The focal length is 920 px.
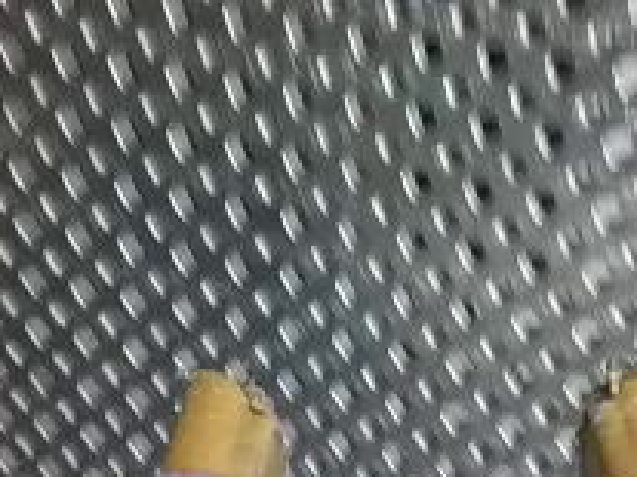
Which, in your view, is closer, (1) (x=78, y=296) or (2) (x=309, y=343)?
(2) (x=309, y=343)

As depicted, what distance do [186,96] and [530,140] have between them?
11.2 cm

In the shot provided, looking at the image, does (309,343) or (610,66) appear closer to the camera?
(610,66)

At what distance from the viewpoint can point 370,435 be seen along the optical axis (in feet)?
1.074

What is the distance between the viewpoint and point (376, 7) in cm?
27.7

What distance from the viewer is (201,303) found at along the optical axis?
33.3cm

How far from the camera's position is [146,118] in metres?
0.315

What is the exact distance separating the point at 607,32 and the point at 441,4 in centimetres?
4.9

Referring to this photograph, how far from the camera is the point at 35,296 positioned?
1.166 ft

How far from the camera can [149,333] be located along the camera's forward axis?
13.57 inches

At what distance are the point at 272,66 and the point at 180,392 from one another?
12.8 cm

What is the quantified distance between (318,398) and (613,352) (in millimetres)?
105

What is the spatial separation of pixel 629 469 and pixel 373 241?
0.645 feet

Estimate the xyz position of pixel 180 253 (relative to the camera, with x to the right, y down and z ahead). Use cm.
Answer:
(-4.8, 0.5, 33.0)

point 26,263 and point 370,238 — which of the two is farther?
point 26,263

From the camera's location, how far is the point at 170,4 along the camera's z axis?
0.299 metres

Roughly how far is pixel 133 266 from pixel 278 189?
0.064 m

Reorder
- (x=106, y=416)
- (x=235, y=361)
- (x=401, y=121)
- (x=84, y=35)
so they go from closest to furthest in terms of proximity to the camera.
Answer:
(x=401, y=121) → (x=84, y=35) → (x=235, y=361) → (x=106, y=416)

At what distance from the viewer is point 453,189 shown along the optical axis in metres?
0.287

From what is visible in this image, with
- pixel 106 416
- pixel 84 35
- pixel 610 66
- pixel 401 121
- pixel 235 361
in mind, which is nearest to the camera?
pixel 610 66

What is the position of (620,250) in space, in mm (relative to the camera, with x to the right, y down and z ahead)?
(92, 4, 276)

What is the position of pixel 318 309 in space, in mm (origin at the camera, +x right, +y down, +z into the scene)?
(0, 24, 318)

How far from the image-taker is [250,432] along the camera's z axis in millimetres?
124
